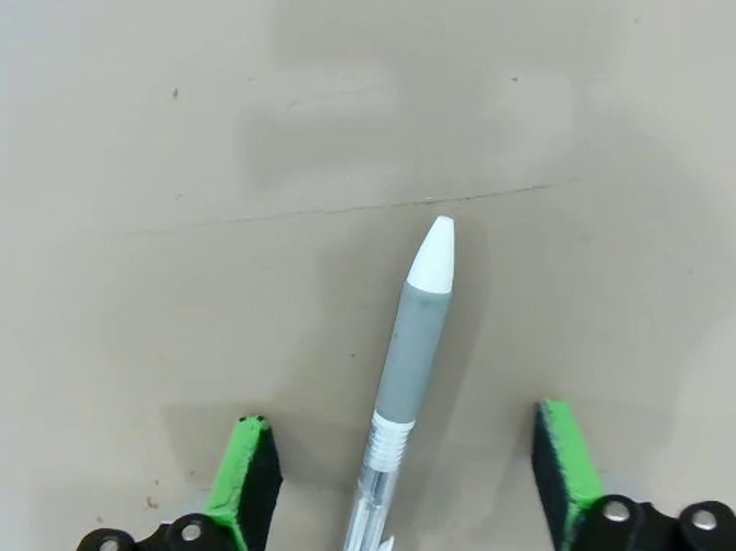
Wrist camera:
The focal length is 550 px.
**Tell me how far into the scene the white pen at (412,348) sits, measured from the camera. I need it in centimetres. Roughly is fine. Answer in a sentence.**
The distance from the camera to the white pen at (412,348) is 13cm.

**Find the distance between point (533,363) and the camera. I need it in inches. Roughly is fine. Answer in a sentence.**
Point (533,363) lies at roughly 5in from the camera.

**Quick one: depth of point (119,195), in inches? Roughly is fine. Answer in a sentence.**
The z-distance from the camera to point (119,195) is 5in.

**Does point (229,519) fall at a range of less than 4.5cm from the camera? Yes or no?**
no

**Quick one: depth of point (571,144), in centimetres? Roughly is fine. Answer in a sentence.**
Point (571,144) appears at a camera distance of 12cm.

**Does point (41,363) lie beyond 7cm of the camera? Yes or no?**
yes

